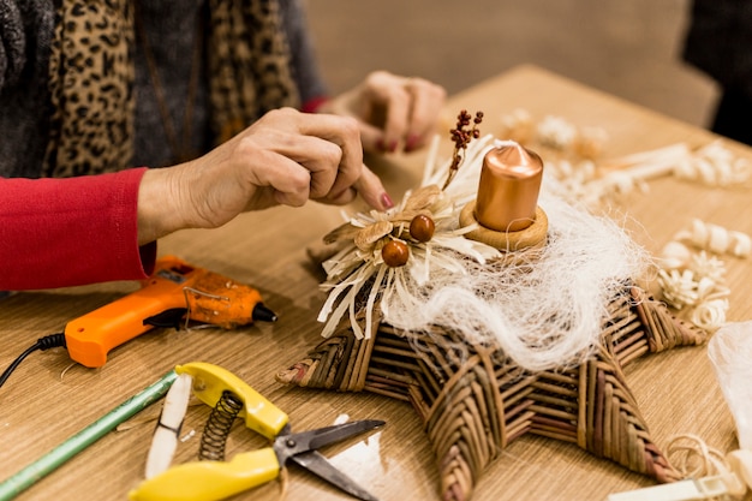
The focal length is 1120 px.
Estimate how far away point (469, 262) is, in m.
0.65
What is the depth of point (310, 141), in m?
0.68
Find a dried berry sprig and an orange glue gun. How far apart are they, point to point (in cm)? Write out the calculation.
Dried berry sprig: at (463, 141), depth ≈ 65.9 cm
Orange glue gun: at (163, 309), depth ≈ 70.0 cm
Offset in the image plane ≈ 21.0 cm
Depth offset = 70.0 - 65.9 = 4.1 cm
Distance = √(offset in the image plane² + depth offset²) = √(21.0² + 4.1²) = 21.4 cm
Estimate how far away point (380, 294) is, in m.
0.66
